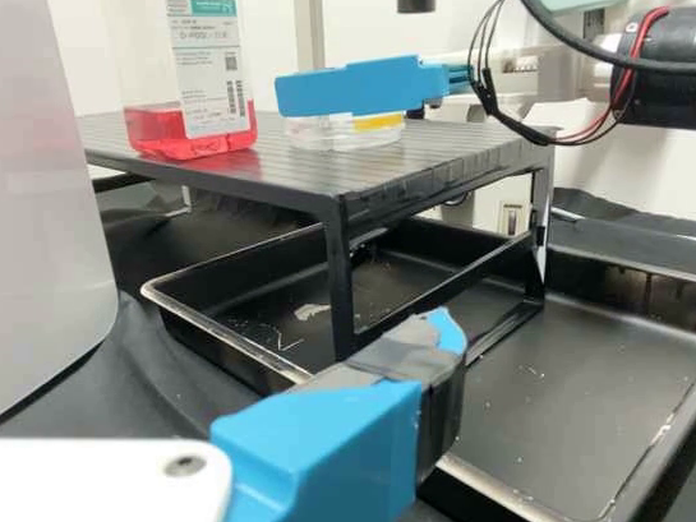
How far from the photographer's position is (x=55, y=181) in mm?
419

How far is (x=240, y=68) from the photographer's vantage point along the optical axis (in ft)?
1.376

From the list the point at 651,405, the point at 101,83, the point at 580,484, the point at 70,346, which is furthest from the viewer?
the point at 101,83

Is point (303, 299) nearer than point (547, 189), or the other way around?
point (547, 189)

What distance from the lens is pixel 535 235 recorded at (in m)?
0.491

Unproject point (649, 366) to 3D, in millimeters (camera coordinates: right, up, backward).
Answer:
(219, -77, -417)

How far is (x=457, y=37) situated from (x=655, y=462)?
71.1 centimetres

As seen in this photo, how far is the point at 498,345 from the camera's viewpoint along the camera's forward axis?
456 mm

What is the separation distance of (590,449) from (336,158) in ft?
0.783

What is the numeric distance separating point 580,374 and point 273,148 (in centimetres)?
27.9

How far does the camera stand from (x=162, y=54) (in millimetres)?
383

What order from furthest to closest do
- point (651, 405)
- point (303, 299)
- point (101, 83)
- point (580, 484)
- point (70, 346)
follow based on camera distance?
point (101, 83) → point (303, 299) → point (70, 346) → point (651, 405) → point (580, 484)

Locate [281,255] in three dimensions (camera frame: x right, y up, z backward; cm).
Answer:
(-6.8, 0.5, -58.4)

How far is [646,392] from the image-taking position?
388 millimetres

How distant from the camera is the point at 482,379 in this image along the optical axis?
41.4cm

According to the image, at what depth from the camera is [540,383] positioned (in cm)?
40.5

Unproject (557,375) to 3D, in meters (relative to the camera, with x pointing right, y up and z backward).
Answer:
(0.151, -0.083, -0.412)

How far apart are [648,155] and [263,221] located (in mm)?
526

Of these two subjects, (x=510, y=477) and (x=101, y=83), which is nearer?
(x=510, y=477)

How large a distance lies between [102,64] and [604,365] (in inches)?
39.02

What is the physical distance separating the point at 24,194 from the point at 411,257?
380 mm

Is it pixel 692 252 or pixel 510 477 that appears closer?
pixel 510 477

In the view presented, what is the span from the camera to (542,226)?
0.488 m
